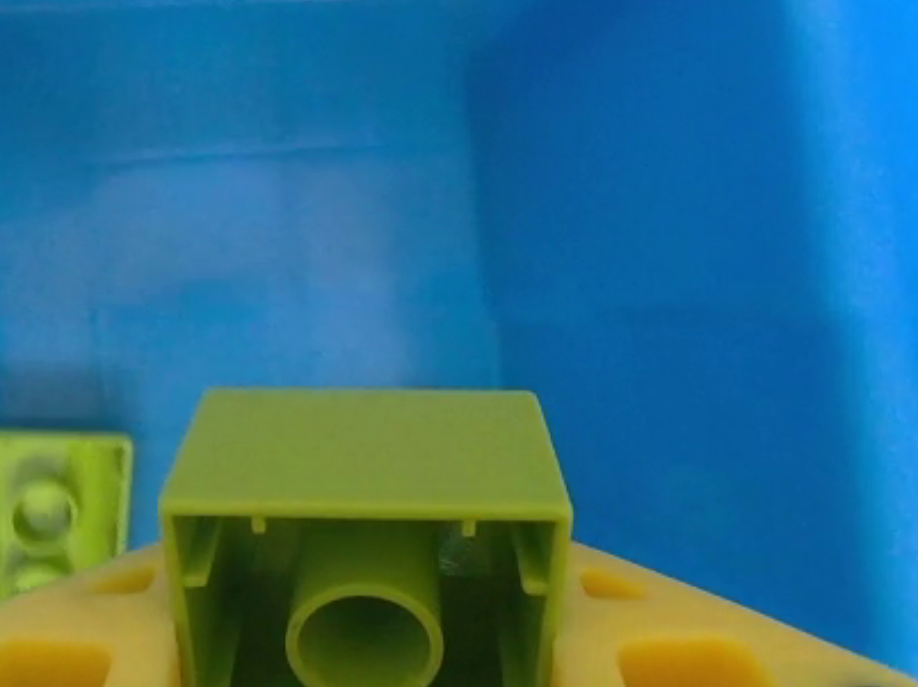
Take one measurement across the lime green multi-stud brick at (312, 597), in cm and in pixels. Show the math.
Physical size ≈ 2.9 cm
Endpoints: (174, 597), (558, 597)
Apparent size = 558 - 174 = 384 px
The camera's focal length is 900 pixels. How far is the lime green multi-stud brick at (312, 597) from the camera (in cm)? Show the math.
Distance from the camera = focal length · physical size / apparent size = 900 · 2.9 / 384 = 6.8 cm
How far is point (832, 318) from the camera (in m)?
0.097
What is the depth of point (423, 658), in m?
0.072
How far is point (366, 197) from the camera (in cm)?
19.4
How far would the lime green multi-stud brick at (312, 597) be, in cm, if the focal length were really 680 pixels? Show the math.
Distance from the camera = focal length · physical size / apparent size = 680 · 2.9 / 384 = 5.1 cm
